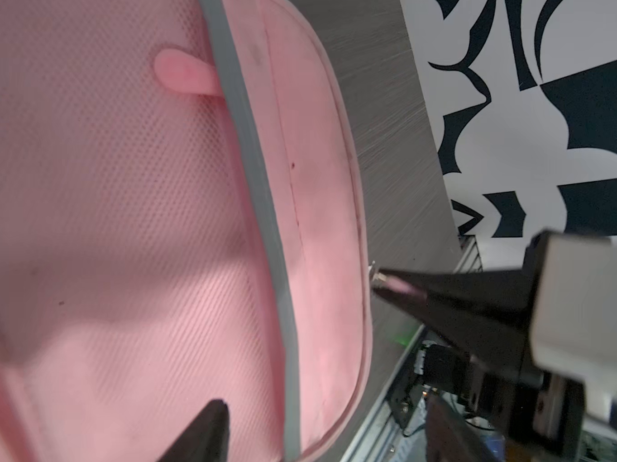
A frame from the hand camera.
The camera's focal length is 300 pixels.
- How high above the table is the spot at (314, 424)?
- 14.6 cm
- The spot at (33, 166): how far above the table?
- 12.1 cm
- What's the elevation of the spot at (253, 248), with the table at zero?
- 14.1 cm
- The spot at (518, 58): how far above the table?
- 13.3 cm
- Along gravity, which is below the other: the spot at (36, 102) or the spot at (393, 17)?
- the spot at (393, 17)
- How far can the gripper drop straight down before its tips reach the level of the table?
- 19.1 cm
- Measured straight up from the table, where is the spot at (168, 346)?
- 12.2 cm
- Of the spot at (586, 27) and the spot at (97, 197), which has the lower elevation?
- the spot at (97, 197)
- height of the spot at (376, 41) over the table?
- 0.0 cm
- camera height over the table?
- 26.2 cm
